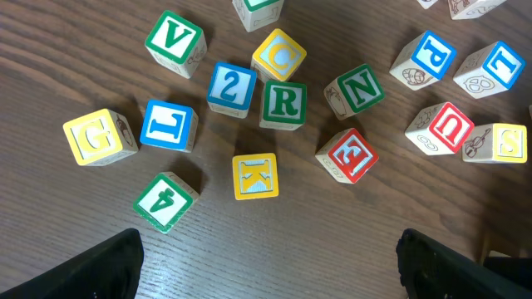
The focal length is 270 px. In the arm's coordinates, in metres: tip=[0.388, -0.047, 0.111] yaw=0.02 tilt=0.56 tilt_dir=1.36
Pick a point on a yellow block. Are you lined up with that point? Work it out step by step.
Yellow block: pixel (255, 179)
Going straight down, the gripper lands at: (245, 206)
Error right in the picture ≈ 0.005 m
Error up in the picture ≈ 0.021 m
Picture right, in the arm's axes = (cos(yaw), sin(yaw)) = (cos(0.02), sin(0.02)) = (1.000, 0.020)
Picture up, in the arm's axes = (-sin(yaw), cos(yaw)) = (-0.020, 1.000)
Move = error right × picture right + error up × picture up = 0.005 × (1.000, 0.020) + 0.021 × (-0.020, 1.000) = (0.005, 0.021) m
Target = tip + move = (0.388, -0.047) + (0.005, 0.021) = (0.393, -0.026) m
Length of the move = √(0.005² + 0.021²) = 0.022 m
Lined up (within 0.02 m)? 0.022 ≥ 0.02, so no
